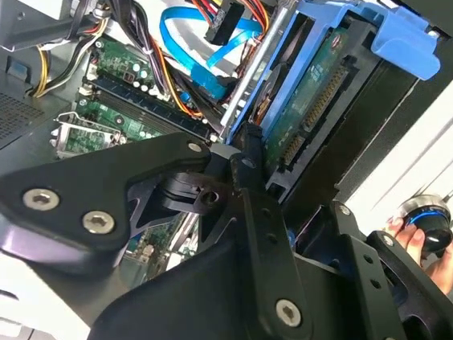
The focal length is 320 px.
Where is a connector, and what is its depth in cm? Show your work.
Location: (230, 10)
Edge pixels: (214, 44), (235, 1)
Size in the image = √((235 - 214)² + (44 - 1)²) = 48 px
Actual size ≈ 2.4 cm
Distance from the camera = focal length × actual size / size in the image = 320 × 2.4 / 48 = 16.0 cm
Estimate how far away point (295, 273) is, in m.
0.07
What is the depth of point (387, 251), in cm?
11.1
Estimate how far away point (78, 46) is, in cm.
32.8
